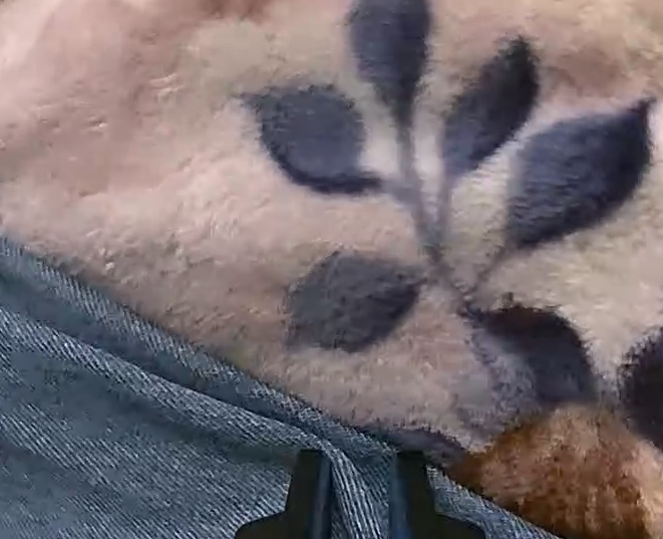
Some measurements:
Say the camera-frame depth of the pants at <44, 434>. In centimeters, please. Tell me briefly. It's about 11.4 centimeters away.
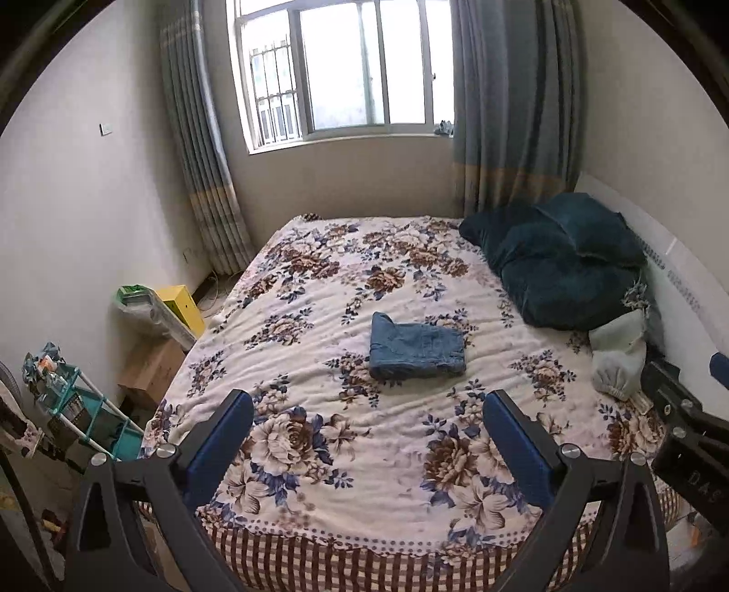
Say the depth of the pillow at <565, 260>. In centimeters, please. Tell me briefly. It's about 81.9 centimeters away.
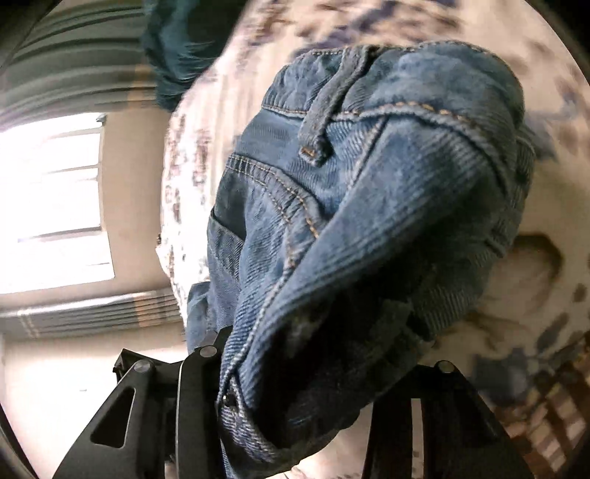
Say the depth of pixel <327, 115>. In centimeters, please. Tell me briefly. It's about 7.7 centimeters away.
